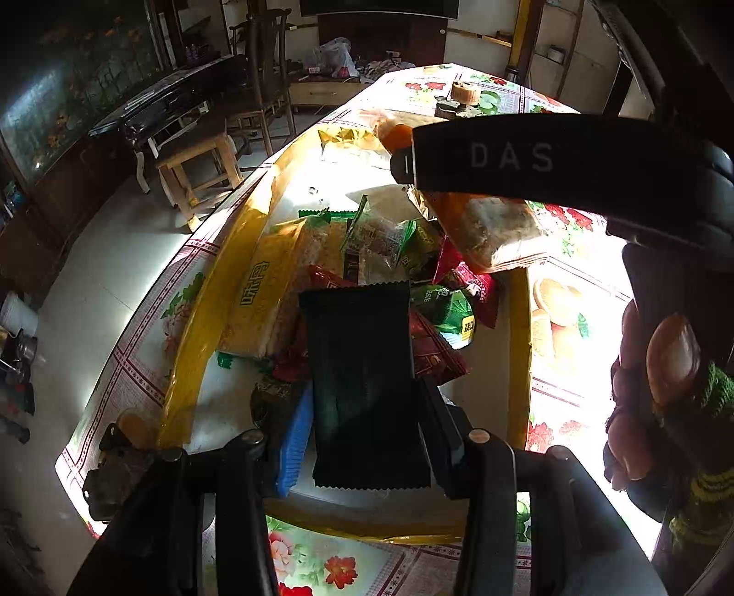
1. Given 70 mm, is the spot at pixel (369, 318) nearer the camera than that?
no
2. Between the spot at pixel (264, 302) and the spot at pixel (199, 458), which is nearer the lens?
the spot at pixel (199, 458)
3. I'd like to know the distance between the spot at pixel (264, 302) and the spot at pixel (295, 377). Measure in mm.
46 mm
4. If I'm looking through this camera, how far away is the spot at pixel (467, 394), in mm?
162 mm
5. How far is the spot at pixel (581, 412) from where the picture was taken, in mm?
151 mm
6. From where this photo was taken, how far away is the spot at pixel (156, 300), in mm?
190 mm
